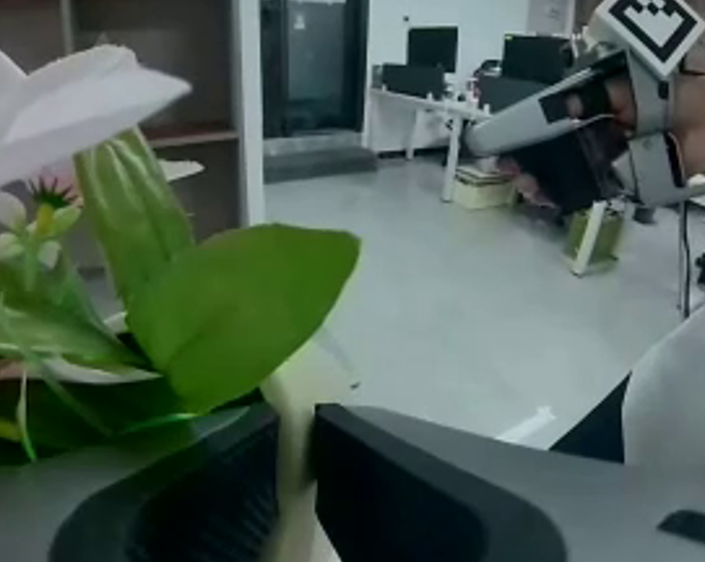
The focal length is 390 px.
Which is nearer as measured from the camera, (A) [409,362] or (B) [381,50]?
(A) [409,362]

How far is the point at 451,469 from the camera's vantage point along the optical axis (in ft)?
0.24

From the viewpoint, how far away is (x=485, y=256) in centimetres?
242.6

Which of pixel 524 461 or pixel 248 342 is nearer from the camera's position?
pixel 524 461

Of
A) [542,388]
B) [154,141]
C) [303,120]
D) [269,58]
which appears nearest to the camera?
[154,141]

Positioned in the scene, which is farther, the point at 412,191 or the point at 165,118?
the point at 412,191

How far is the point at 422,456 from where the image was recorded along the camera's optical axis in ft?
0.26

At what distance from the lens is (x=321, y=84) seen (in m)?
3.55

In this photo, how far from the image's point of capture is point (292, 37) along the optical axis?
126.04 inches

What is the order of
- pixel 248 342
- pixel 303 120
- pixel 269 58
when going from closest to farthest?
pixel 248 342 < pixel 269 58 < pixel 303 120

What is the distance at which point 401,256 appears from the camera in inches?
92.70

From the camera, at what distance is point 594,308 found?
203.4cm

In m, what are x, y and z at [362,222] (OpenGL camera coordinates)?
(0.077, 0.402, -2.711)

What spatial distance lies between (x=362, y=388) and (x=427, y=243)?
1282mm

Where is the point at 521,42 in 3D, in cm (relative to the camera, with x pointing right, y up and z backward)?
(117.6, 152.4, -225.2)

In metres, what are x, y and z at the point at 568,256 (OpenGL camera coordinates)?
(1.420, 0.127, -2.487)

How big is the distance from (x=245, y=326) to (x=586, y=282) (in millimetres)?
2576

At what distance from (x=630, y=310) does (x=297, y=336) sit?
2487 mm

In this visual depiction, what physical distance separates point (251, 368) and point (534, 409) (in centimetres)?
162.7

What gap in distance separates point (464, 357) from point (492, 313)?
0.39 meters

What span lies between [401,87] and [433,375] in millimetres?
2725

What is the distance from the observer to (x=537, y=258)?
96.05 inches

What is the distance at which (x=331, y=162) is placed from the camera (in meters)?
3.51
